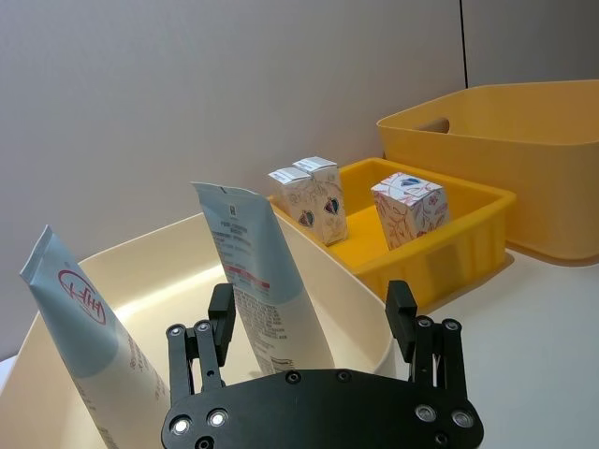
What's the distance between the tube at (122, 388) and the small white carton at (410, 203)? Measure in centimeters. Just the number.

23.2

Let's figure out how wide the small white carton at (410, 203) is. Measure in centimeters. Just the number.

6.2

How far does the camera sit from the small yellow bin at (445, 259)? Measure in centimeters. Just the number.

31.0

